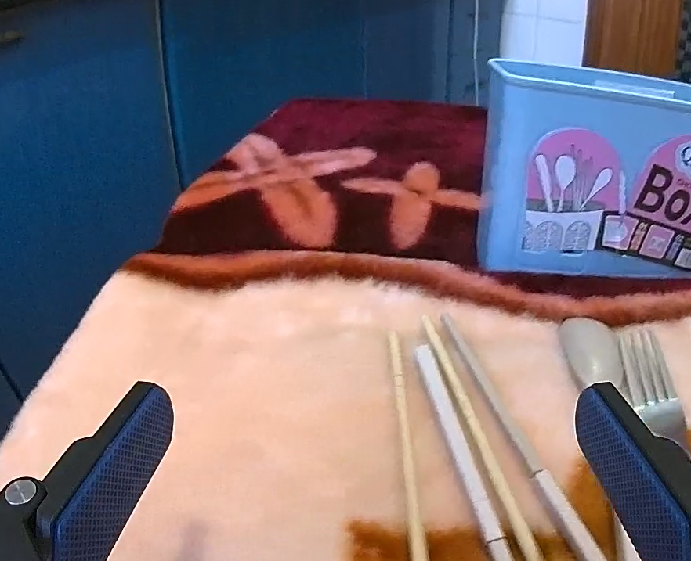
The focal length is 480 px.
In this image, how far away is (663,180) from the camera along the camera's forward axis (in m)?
0.209

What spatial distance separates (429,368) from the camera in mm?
190

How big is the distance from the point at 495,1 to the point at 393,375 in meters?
1.501

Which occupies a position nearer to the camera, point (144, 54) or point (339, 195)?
point (339, 195)

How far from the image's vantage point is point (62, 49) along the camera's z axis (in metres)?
0.478

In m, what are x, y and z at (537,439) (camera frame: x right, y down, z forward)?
(0.070, 0.060, 0.163)

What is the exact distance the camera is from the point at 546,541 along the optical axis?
13.0 centimetres

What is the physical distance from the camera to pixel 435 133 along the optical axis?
1.416 feet

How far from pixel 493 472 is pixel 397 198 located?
0.209 m

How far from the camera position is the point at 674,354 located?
18.8 cm

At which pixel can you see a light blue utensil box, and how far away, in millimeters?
[621,181], 214 millimeters

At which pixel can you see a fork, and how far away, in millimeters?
(649, 377), 175 millimeters

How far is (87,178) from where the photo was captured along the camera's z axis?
58.7 centimetres

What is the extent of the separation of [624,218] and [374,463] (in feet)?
0.590

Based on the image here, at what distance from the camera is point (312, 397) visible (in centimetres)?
18.6

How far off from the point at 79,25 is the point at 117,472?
0.607m

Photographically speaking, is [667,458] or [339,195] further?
[339,195]

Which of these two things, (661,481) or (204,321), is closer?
(661,481)

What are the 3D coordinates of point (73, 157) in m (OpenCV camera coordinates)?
(-0.365, -0.156, 0.557)

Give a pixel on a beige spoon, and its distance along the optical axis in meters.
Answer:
(590, 350), 0.190 meters

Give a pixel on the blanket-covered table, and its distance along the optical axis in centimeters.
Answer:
(249, 416), 17.9 centimeters
